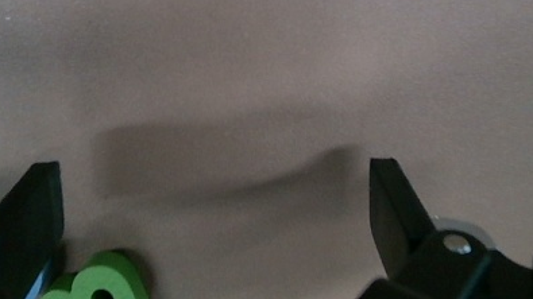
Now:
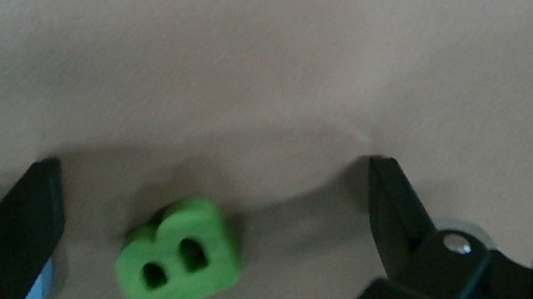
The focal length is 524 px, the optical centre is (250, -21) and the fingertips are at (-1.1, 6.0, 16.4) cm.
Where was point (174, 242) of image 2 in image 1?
[87, 292]
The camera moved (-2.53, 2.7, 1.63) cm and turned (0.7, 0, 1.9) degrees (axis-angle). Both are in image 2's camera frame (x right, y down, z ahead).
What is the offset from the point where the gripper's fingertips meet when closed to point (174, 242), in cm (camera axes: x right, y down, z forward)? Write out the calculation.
Same point in image 1: (87, 292)
Lens distortion: small
With the camera's turn undone = (87, 292) rotated by (-0.7, 0, -1.9) degrees = (96, 306)
Disparity in x = 96 - 174 = -78 px
Pixels from centre = 96 - 250 = -154 px
Depth = (focal length * move right - pixels from centre * move ahead) / disparity = (524 * (-2.53) - (-154) * 1.63) / (-78) = (-1325.72 - (-251.02)) / (-78) = -1074.7 / (-78) = 13.8 cm
Right of the camera = (x - centre x) * depth / focal length = (174 - 250) * 13.8 / 524 = -2.0 cm
Down from the camera = (y - centre y) * depth / focal length = (242 - (-21)) * 13.8 / 524 = 6.9 cm
Offset = (right, down, depth) - fingertips = (-2.0, 6.9, 13.8) - (-1.1, 6.0, 16.4) = (-0.9, 0.9, -2.6) cm
Between the fingers? maybe
